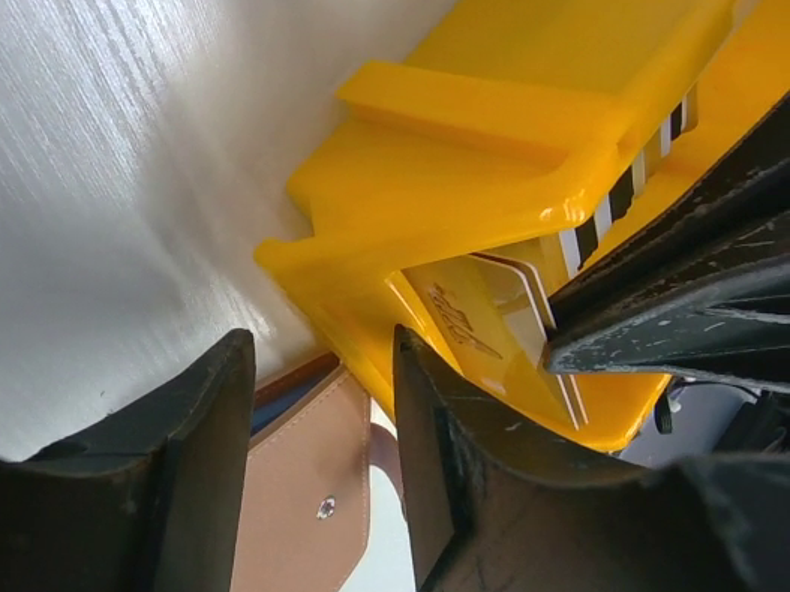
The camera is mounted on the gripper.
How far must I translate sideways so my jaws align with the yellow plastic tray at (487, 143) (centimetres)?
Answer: Right: 3.4 cm.
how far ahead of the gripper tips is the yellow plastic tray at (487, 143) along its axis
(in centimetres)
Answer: About 1.7 cm.
